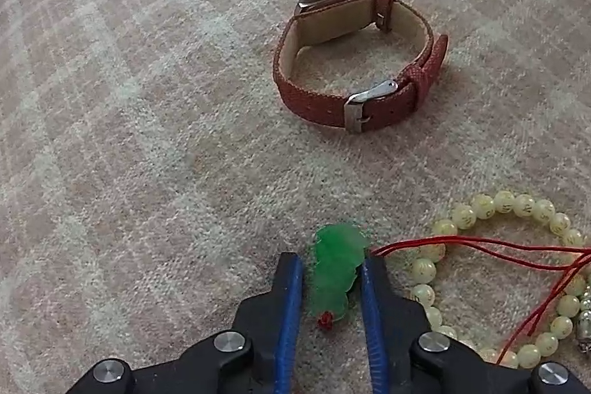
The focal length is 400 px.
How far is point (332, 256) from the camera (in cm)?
11.8
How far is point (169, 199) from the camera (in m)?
0.131
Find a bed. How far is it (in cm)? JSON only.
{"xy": [71, 96], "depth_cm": 15.3}
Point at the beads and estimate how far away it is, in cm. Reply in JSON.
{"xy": [503, 205], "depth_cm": 11.9}
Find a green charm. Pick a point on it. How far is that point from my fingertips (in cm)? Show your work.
Where the fingertips would meet: at (326, 270), depth ≈ 13.1 cm
Green charm: at (338, 269), depth ≈ 11.6 cm
Ahead = object depth − fingertip depth = 11.6 − 13.1 = -1.5 cm
Right of the fingertips ≈ 0.3 cm
Down from the fingertips ≈ -0.4 cm
Straight-line distance = √(ahead² + right² + down²) = √((-1.5)² + 0.3² + (-0.4)²) = 1.6 cm
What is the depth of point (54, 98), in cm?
15.3
